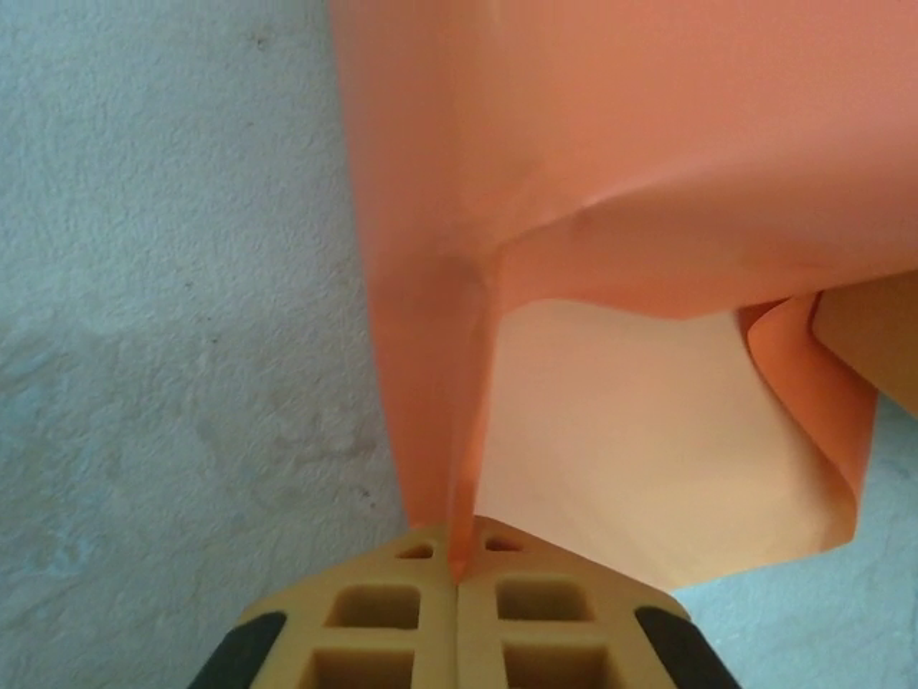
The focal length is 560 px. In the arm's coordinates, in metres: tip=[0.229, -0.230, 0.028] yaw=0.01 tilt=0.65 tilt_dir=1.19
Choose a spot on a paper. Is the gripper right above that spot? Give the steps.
Paper: pixel (432, 373)
Going straight down, the gripper lands at: (438, 529)
Offset right in the picture ~ -0.003 m
Offset up in the picture ~ 0.029 m
Picture right, in the arm's axes = (cos(yaw), sin(yaw)) = (cos(0.01), sin(0.01)) = (1.000, 0.010)
Picture up, in the arm's axes = (-sin(yaw), cos(yaw)) = (-0.010, 1.000)
Move = offset right * picture right + offset up * picture up = -0.003 * (1.000, 0.010) + 0.029 * (-0.010, 1.000) = (-0.003, 0.029) m
New position = tip + move = (0.229, -0.230) + (-0.003, 0.029) = (0.226, -0.201) m
Distance to move = sqrt((-0.003)**2 + 0.029**2) = 0.029 m
Lined up (within 0.02 m)? 0.029 >= 0.02, so no
